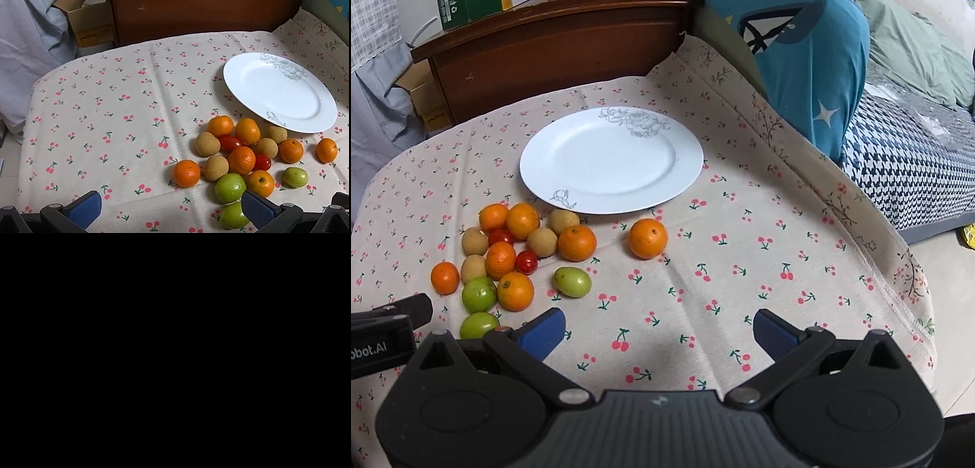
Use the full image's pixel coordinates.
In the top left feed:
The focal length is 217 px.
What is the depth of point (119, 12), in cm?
40.0
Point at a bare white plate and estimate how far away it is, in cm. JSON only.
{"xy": [281, 93], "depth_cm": 31.3}
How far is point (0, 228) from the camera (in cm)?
6.7
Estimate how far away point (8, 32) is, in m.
0.39
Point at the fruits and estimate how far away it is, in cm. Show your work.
Pixel: (240, 160)
Endpoints: (227, 160), (255, 160)
Size in the image = 255 - 227 = 28 px
True size ~ 3.1 cm
Depth = focal length * true size / size in the image = 217 * 3.1 / 28 = 24.0 cm
